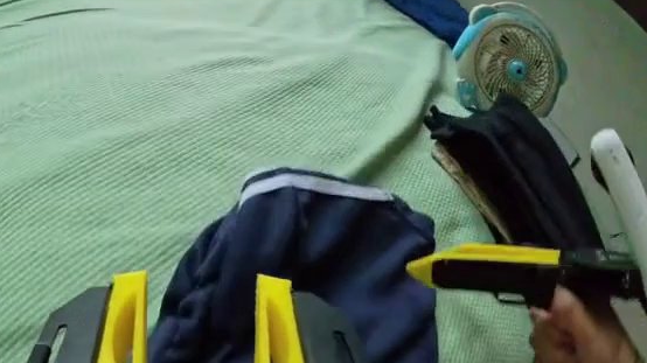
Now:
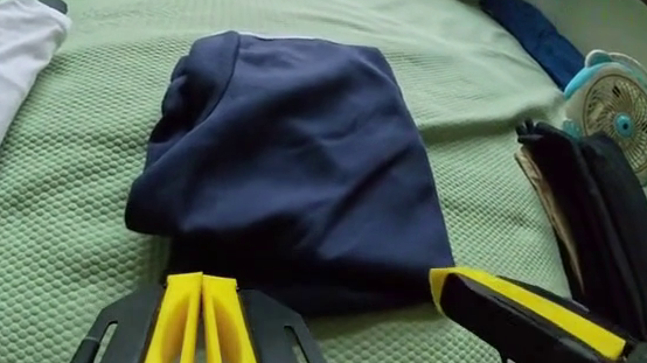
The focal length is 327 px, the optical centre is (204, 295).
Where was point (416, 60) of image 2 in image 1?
[317, 81]
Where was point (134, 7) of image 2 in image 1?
[18, 111]
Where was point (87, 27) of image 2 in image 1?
out of view
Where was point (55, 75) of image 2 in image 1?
out of view
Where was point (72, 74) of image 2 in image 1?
out of view
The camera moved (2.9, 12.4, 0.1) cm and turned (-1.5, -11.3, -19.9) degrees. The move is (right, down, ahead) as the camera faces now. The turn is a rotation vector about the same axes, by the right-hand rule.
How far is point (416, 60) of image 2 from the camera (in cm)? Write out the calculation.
In image 1: (317, 81)
Lens distortion: too large to triangulate
Estimated depth ≈ 38.6 cm
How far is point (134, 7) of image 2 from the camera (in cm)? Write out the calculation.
In image 1: (18, 111)
Lens distortion: too large to triangulate
Estimated depth ≈ 36.5 cm
